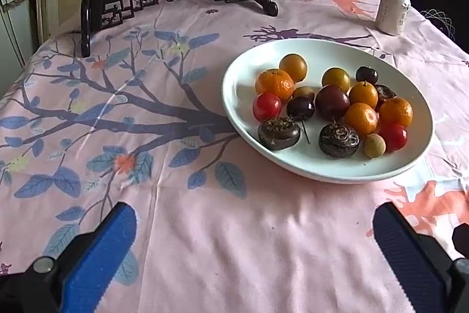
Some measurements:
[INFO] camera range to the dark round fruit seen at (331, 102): 315 mm
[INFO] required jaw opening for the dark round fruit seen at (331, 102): 37 mm
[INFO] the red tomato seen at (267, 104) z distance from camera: 307 mm
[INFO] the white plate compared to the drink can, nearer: The white plate
